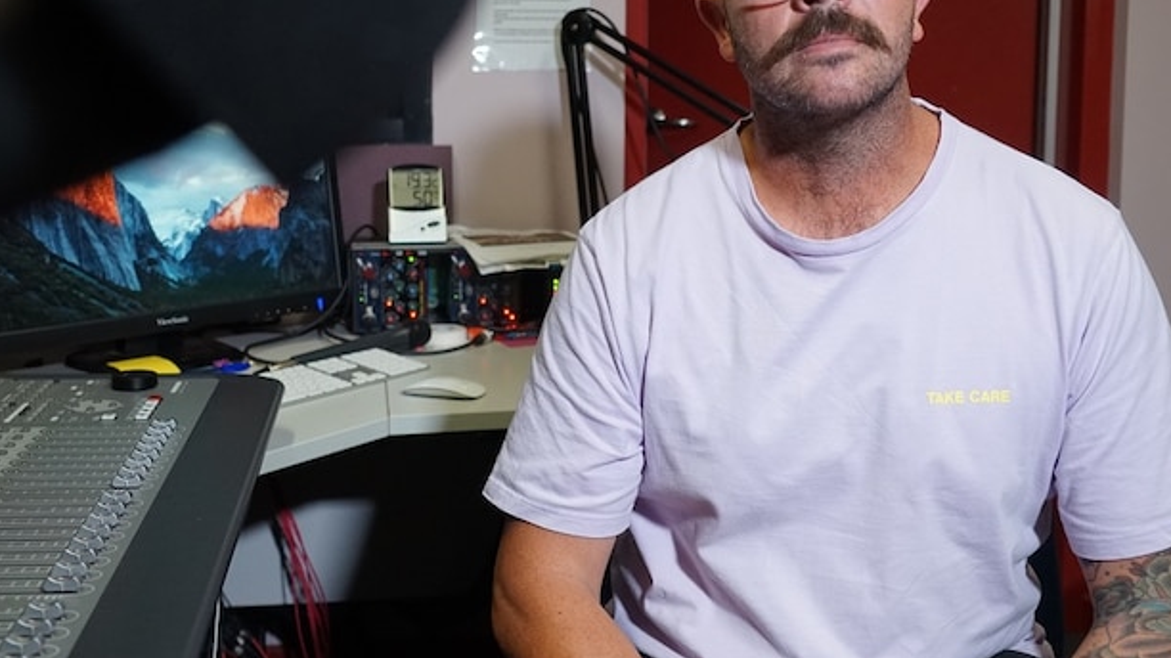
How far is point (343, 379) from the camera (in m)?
1.672
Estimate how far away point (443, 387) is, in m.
1.578
